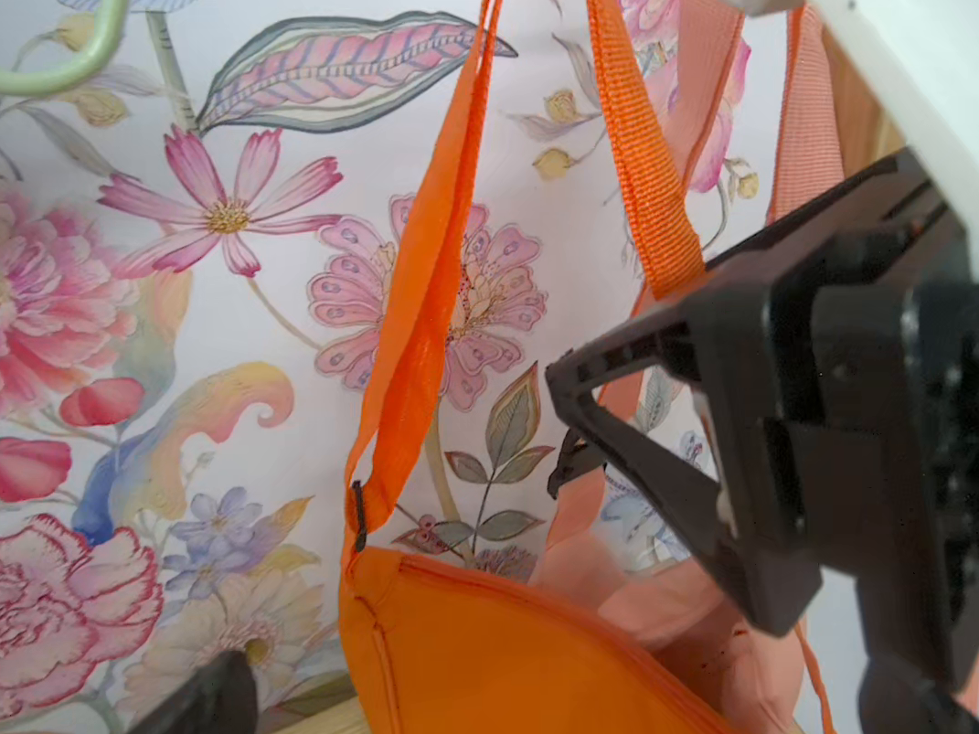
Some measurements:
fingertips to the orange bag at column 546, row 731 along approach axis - 140 mm
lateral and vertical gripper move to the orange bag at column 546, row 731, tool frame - 8 mm left, 232 mm down
